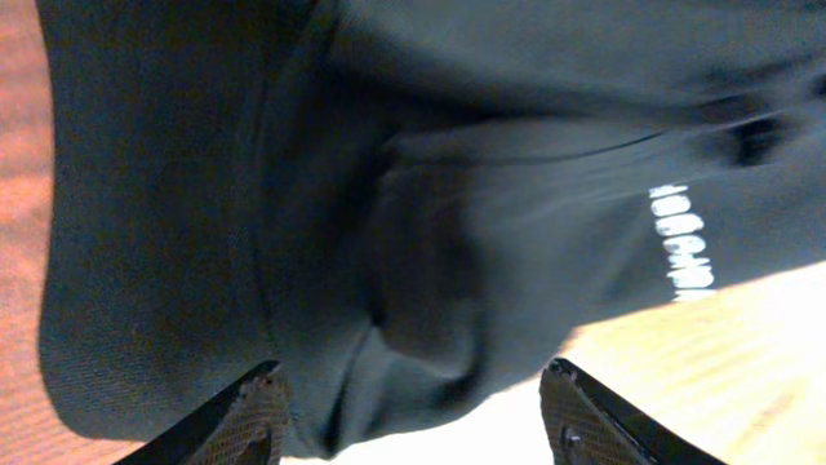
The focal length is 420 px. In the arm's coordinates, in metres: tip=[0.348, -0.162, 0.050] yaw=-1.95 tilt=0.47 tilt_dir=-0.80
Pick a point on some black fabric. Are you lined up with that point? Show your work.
Black fabric: pixel (359, 169)
Going straight down, the gripper lands at: (386, 331)
Gap right in the picture ≈ -0.008 m
Gap up in the picture ≈ 0.054 m
Picture right, in the arm's axes = (cos(yaw), sin(yaw)) = (cos(-1.95), sin(-1.95)) = (-0.370, -0.929)
Picture up, in the arm's axes = (-sin(yaw), cos(yaw)) = (0.929, -0.370)
Move = gap right * picture right + gap up * picture up = -0.008 * (-0.370, -0.929) + 0.054 * (0.929, -0.370) = (0.053, -0.013) m
Goal = tip + move = (0.348, -0.162) + (0.053, -0.013) = (0.401, -0.175) m
Distance to move = sqrt(0.053^2 + (-0.013)^2) = 0.055 m
Lined up (within 0.02 m)? 0.055 >= 0.02, so no
